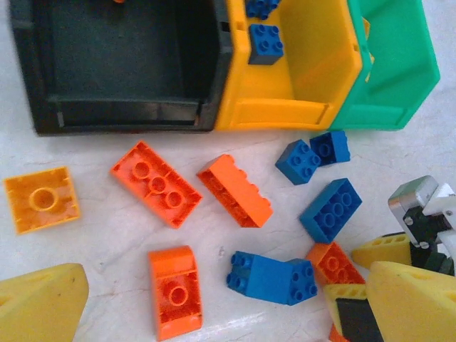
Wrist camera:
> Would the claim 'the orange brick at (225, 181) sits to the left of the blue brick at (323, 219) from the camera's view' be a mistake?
No.
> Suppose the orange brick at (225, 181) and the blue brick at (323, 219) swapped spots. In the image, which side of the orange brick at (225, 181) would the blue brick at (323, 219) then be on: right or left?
Left.
